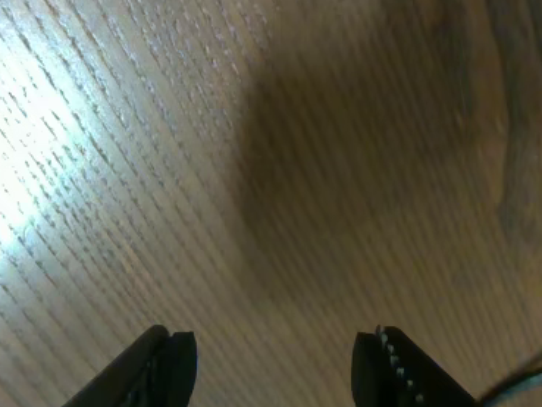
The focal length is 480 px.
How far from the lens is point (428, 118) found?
132 millimetres

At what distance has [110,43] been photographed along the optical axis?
0.114m

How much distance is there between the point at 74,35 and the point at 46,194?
42mm

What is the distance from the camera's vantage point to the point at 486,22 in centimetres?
12.4

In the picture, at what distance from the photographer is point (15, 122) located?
0.387 feet

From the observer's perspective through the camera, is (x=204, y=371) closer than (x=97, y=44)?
No

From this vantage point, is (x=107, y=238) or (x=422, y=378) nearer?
(x=422, y=378)

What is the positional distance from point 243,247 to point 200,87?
0.156ft

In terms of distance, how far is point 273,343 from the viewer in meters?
0.155

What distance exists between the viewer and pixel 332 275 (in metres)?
0.148

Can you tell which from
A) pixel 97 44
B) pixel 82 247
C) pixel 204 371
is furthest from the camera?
pixel 204 371

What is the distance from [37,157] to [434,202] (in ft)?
0.365

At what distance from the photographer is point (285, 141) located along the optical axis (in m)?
0.129

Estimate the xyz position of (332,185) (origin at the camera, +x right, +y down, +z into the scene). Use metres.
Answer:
(0.018, -0.005, 0.136)

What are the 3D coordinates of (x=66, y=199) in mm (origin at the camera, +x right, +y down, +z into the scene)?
(-54, -1, 127)

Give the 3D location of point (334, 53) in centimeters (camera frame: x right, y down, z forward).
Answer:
(1.6, -3.9, 12.2)

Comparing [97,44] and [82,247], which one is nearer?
[97,44]

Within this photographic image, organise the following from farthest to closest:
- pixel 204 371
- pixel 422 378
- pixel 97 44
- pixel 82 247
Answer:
1. pixel 204 371
2. pixel 82 247
3. pixel 97 44
4. pixel 422 378

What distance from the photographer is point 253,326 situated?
0.496 ft

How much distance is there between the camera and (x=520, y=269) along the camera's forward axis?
0.515 ft

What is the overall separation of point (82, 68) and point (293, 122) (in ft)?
0.178

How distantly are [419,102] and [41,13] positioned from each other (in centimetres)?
9.8

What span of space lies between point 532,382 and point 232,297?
12.0 cm
